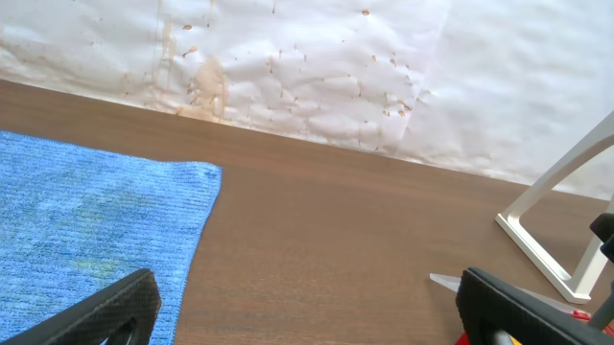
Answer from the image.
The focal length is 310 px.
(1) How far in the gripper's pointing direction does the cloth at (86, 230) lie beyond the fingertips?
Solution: 16.7 cm
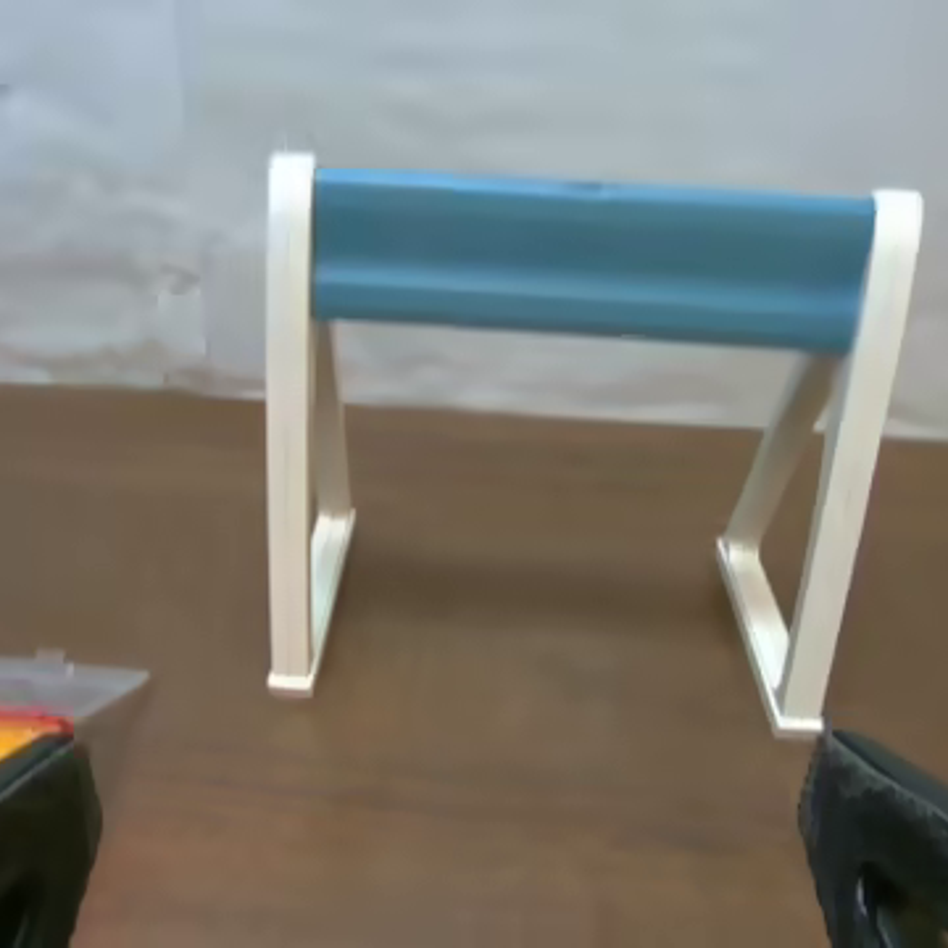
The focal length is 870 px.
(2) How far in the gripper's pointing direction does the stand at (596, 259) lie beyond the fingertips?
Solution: 33.6 cm
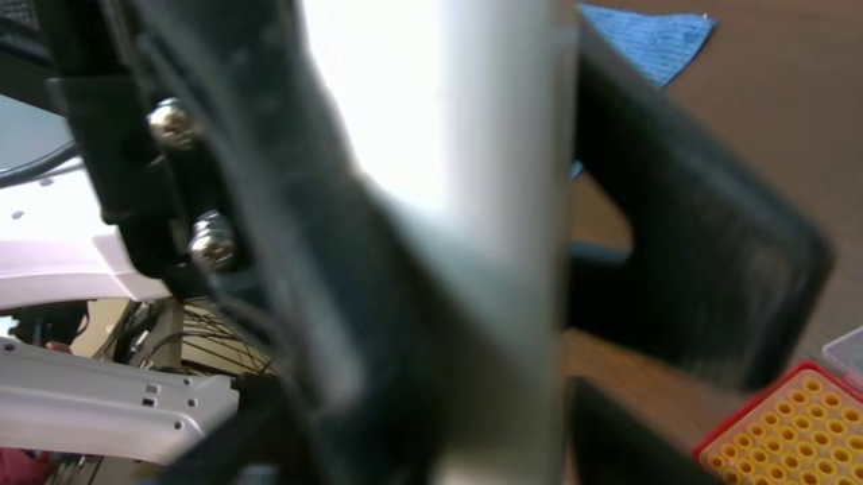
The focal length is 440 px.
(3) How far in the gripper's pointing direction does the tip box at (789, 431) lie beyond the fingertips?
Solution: 8.5 cm
